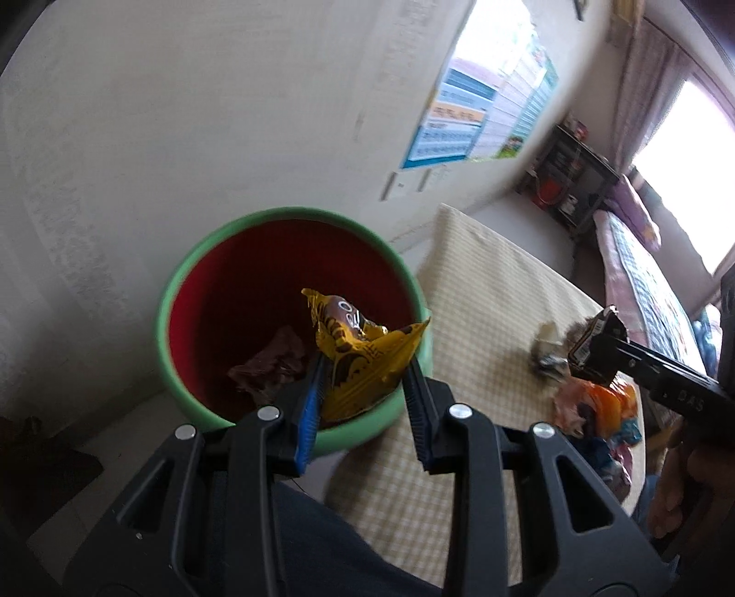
Input: Distance from camera: which is greater, point (333, 399) or point (371, 303)?
Output: point (371, 303)
Input: does point (348, 497) exceed 40 centimetres in distance from the camera
Return a boolean.
Output: false
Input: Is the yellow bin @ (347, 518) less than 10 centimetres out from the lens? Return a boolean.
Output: yellow bin not found
Input: Give a pixel on a green bin, and its distance along the optical axis in centimetres.
Output: (184, 276), 23.0 centimetres
